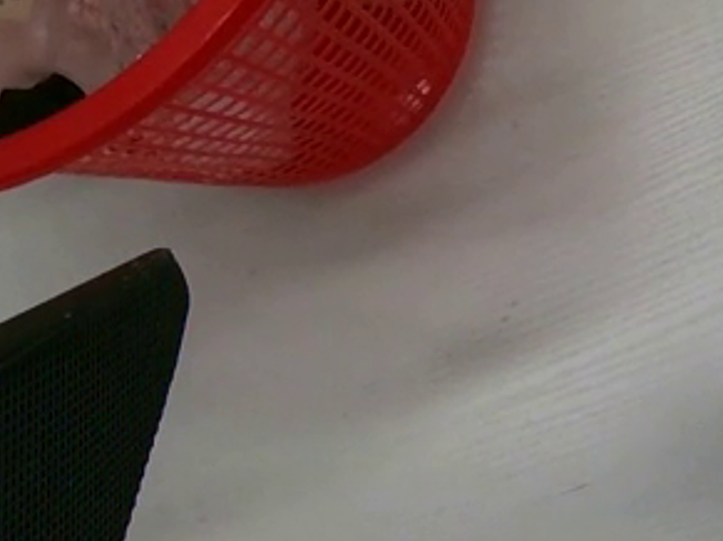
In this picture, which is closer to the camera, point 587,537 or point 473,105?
point 587,537

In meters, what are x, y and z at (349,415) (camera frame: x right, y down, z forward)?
(-0.004, 0.064, 0.452)

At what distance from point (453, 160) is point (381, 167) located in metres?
0.035

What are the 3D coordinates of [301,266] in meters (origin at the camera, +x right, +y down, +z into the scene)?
(-0.027, -0.003, 0.469)

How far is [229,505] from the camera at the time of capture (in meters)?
0.473

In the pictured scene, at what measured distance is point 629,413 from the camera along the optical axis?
400 millimetres

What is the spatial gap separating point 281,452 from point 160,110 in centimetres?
23.7

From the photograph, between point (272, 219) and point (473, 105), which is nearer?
point (473, 105)

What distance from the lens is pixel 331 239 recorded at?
46.4 centimetres

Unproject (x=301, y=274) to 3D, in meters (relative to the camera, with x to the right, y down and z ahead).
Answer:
(-0.026, 0.001, 0.469)

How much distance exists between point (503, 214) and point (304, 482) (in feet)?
0.494

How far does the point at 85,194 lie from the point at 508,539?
27.5cm

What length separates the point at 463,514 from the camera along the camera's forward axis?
0.426 metres

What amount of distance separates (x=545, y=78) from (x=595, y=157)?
0.144 ft

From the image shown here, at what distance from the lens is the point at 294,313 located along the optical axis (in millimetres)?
468

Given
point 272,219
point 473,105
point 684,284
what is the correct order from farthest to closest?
point 272,219
point 473,105
point 684,284

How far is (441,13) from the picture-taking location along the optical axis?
15.37 inches

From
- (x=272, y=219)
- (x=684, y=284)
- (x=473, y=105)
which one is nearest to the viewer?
(x=684, y=284)

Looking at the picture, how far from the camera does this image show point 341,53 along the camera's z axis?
32.4 centimetres

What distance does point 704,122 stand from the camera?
0.396 metres

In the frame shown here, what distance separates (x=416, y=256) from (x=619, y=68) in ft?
0.410

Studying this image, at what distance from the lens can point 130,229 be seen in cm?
51.1
